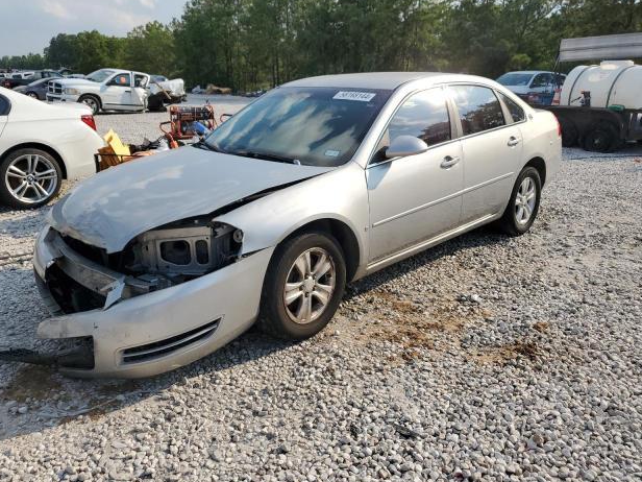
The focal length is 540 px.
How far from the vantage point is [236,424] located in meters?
2.74

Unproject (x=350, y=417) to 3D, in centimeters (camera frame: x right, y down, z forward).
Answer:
(15, 90, 279)

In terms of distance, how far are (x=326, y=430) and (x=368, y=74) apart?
317 cm

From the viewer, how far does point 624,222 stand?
6.24 m

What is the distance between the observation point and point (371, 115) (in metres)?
3.89

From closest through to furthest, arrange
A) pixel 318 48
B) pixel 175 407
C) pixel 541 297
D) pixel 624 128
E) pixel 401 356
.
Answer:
pixel 175 407 < pixel 401 356 < pixel 541 297 < pixel 624 128 < pixel 318 48

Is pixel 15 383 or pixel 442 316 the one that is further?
pixel 442 316

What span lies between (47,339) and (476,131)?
3.62 m

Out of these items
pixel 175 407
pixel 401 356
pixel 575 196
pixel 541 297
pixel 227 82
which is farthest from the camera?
pixel 227 82

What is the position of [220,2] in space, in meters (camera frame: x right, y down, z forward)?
(-10.33, -24.46, 55.70)

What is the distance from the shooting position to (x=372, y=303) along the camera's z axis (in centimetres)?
410

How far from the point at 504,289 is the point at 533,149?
68.0 inches

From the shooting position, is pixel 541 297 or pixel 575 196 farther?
pixel 575 196

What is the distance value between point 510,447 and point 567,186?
651 centimetres

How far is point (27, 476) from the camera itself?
7.80 ft

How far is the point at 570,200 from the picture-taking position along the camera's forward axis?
7.25m

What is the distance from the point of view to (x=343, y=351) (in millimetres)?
3422

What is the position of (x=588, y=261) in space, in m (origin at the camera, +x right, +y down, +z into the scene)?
(2.44, 0.19, 4.98)

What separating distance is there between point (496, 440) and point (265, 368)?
1.33 meters

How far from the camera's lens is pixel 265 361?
3299 millimetres

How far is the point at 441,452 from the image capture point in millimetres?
2555

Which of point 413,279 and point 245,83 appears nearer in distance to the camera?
point 413,279

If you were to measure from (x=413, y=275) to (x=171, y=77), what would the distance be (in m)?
61.8
